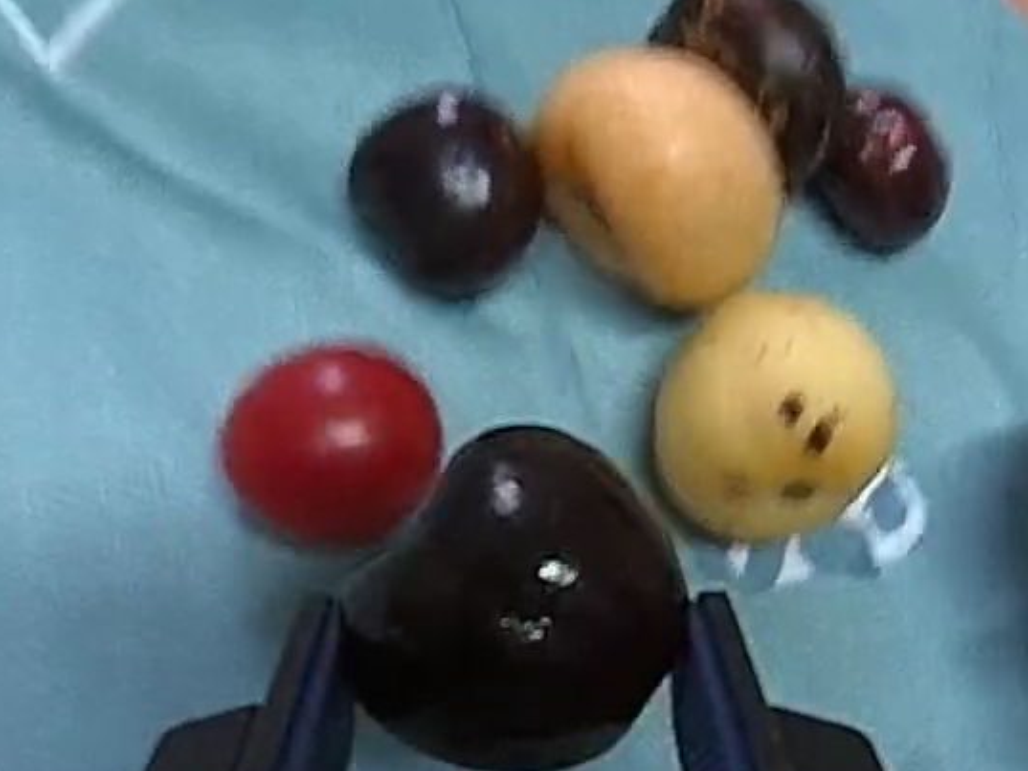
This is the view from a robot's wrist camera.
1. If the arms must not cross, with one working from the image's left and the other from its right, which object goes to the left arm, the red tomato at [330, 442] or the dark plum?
the red tomato
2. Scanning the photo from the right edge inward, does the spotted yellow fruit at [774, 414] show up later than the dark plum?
no
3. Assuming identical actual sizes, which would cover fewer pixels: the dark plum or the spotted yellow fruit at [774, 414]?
the spotted yellow fruit
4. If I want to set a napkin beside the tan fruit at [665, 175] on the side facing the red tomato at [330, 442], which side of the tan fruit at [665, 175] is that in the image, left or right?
left
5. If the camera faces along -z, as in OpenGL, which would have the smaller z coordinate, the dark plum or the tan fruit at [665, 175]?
the tan fruit
